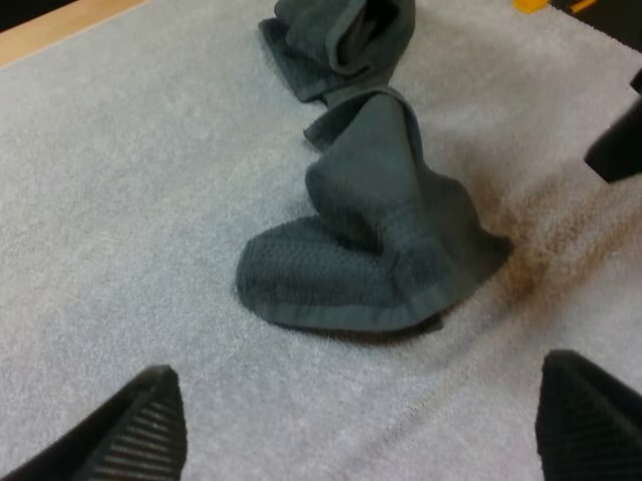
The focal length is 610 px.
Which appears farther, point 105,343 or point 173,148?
point 173,148

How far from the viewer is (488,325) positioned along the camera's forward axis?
43.7 cm

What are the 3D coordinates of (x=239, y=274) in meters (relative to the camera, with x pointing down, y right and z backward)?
(0.016, -0.069, -0.446)

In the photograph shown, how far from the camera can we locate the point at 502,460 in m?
0.385

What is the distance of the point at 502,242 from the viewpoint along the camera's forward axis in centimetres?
47.8

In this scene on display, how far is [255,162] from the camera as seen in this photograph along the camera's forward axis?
52.2 centimetres

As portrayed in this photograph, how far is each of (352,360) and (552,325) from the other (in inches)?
5.76

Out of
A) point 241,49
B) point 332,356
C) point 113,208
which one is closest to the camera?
point 332,356

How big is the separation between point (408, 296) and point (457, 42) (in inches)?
12.78

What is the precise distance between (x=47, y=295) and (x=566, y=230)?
0.395 metres

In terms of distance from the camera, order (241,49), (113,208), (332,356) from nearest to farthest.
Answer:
(332,356)
(113,208)
(241,49)

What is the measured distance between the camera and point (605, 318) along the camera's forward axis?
17.49 inches

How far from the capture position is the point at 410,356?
422 mm

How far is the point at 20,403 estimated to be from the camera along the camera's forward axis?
396 millimetres

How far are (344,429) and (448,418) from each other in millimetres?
68

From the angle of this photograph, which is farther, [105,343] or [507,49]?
[507,49]

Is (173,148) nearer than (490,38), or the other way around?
(173,148)

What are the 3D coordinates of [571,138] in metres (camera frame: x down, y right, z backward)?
(-0.100, 0.211, -0.546)

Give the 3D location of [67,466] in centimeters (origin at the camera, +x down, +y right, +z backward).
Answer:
(2.4, -3.0, -7.0)

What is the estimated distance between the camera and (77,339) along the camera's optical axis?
423 millimetres

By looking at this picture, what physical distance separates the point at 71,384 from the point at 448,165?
13.26 inches

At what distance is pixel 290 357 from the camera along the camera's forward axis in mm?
420

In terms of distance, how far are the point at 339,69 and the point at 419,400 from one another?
0.986 feet
